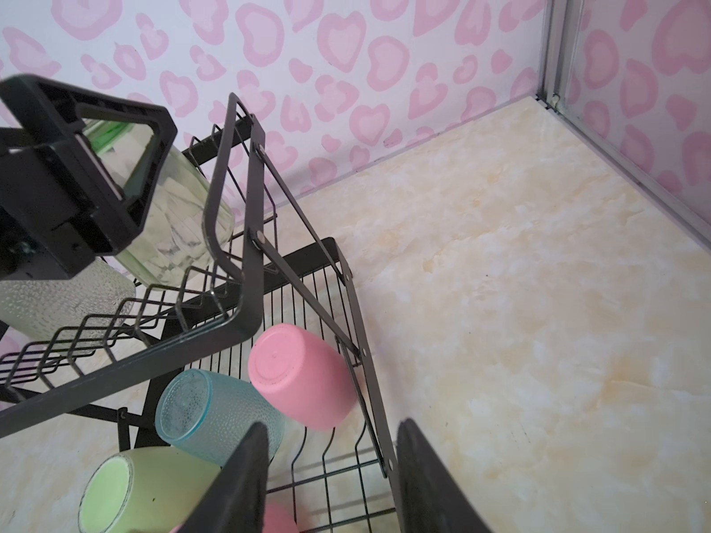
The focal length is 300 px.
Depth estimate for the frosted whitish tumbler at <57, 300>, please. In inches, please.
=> About 7.9 in.
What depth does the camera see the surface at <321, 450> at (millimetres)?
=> I'd estimate 305 mm.
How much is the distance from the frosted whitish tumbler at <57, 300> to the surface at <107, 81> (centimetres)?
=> Around 41.3 cm.
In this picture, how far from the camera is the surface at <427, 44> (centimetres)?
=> The depth is 47.3 cm.
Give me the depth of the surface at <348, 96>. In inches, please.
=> 19.9 in from the camera.
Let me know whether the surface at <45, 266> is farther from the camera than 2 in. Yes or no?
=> Yes.
